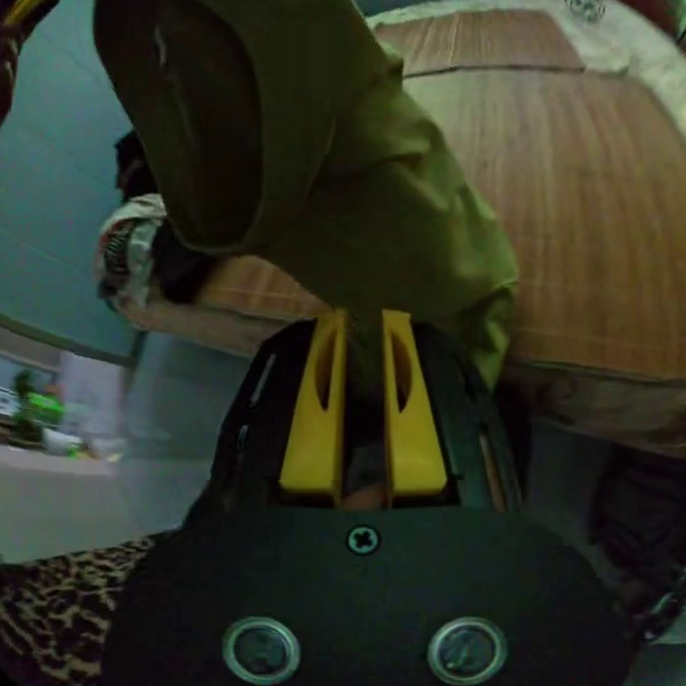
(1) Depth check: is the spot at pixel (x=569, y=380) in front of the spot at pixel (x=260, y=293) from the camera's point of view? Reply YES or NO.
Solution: YES
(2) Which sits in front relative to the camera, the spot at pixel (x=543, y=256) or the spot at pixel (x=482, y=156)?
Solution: the spot at pixel (x=543, y=256)
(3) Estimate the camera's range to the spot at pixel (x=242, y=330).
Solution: 58.2 cm
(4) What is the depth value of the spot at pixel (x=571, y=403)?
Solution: 29.6 cm
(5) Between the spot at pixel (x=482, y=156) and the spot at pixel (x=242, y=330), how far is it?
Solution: 57.5 cm
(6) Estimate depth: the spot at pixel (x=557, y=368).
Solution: 27.7 cm
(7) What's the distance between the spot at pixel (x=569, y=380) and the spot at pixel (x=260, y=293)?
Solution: 51.4 cm
